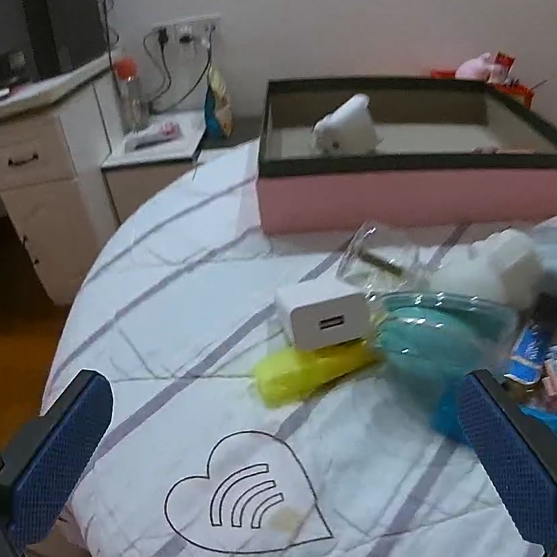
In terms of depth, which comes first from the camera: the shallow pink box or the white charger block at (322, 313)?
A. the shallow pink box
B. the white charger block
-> B.
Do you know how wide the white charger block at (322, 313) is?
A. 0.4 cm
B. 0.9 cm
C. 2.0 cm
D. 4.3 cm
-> D.
